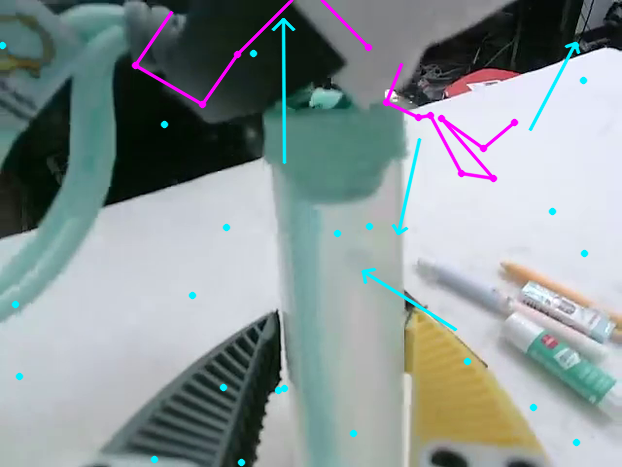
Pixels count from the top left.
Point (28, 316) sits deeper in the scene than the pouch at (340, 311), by 24.5 centimetres.
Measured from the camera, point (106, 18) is 11.5 centimetres away.
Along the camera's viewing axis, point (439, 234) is 38.1 centimetres out.
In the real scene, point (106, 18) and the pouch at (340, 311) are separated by 9.8 centimetres, point to point.
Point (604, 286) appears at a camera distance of 32.5 centimetres.
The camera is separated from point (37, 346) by 33.8 centimetres.
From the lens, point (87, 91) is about 11.9 centimetres away.
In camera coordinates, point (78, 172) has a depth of 12.6 centimetres.
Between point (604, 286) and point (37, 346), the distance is 42.9 centimetres.
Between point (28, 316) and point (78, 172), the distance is 30.0 centimetres.
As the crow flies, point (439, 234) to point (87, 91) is 31.5 centimetres.
